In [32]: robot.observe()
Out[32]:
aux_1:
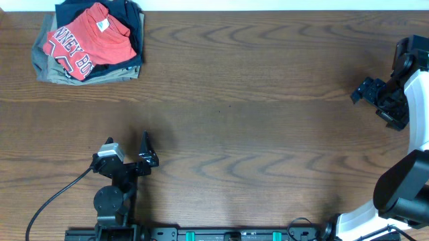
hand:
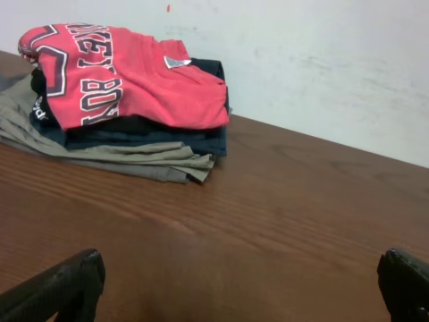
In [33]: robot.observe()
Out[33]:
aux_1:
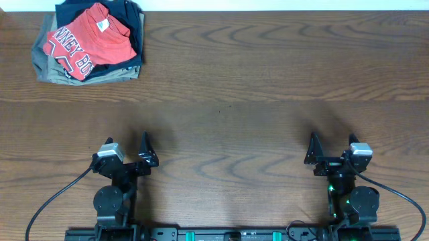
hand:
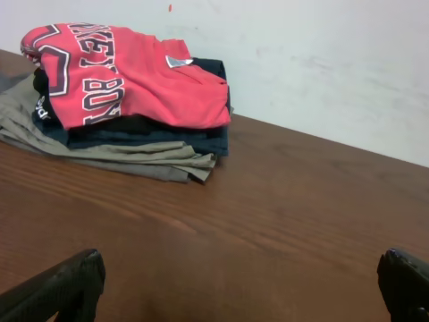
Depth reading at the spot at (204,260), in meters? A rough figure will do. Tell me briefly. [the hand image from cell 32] Roughly 0.30m.
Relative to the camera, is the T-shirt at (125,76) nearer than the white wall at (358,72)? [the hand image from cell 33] Yes
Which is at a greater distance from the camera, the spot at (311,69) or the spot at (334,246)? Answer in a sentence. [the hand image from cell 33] The spot at (311,69) is the farther one.
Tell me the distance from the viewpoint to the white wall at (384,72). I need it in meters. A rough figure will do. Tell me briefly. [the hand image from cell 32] Roughly 0.53m from the viewpoint.
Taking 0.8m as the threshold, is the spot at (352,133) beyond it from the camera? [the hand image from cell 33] No
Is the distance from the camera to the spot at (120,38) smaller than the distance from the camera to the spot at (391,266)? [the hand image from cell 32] No
